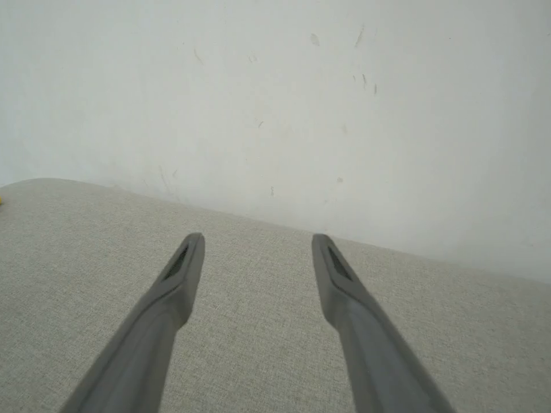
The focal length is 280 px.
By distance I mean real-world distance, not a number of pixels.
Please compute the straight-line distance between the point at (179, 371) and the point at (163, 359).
Close to 7.0 inches.
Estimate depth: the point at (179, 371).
It's roughly 8.2 inches from the lens.
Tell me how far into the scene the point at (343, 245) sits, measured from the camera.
Looks like 16.1 inches.
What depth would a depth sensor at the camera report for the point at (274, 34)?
Estimated at 17.6 inches.
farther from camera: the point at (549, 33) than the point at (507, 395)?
yes
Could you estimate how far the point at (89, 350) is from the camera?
8.7 inches.
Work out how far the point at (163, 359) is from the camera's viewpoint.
I'd say 2.5 inches.
